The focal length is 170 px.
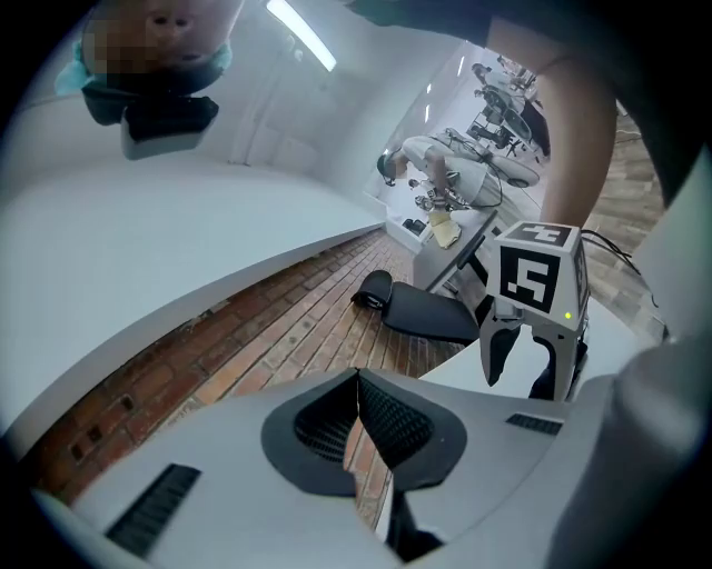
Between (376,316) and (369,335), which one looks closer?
(369,335)

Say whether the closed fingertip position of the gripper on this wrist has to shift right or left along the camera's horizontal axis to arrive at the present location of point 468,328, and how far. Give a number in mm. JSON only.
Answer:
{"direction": "right", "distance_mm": 474}

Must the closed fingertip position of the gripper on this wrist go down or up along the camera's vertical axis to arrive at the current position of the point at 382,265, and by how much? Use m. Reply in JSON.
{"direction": "up", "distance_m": 0.227}

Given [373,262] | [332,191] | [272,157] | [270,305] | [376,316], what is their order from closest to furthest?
1. [270,305]
2. [376,316]
3. [373,262]
4. [272,157]
5. [332,191]

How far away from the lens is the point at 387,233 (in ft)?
7.996

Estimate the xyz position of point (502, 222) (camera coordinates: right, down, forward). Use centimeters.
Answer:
(83.7, -36.5, 74.1)

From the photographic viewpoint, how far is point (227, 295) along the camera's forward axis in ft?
1.356

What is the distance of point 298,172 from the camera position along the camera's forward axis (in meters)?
2.211

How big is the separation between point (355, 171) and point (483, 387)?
9.893 ft

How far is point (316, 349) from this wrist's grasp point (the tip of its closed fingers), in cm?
45.1

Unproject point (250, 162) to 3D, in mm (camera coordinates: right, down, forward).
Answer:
(-1025, -1221, 1269)

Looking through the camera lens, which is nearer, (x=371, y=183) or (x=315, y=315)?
(x=315, y=315)

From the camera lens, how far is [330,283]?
2.666ft

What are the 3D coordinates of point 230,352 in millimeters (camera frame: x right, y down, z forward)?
(-328, 175, 367)

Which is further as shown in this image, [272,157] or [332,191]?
[332,191]

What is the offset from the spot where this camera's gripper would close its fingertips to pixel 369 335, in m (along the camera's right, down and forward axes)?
(0.053, 0.149, 0.569)

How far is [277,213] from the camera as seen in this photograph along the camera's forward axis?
78.2cm

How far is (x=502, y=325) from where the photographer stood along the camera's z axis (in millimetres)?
161

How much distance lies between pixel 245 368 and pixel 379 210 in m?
2.817

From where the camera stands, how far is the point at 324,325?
0.605 m

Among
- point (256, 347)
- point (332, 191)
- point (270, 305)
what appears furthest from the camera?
point (332, 191)

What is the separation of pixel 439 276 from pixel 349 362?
0.800m

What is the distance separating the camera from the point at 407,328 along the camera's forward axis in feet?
1.786

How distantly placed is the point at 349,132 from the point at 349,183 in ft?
2.824

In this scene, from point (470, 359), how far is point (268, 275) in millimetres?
683

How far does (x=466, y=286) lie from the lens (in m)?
1.820

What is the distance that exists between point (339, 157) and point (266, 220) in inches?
97.91
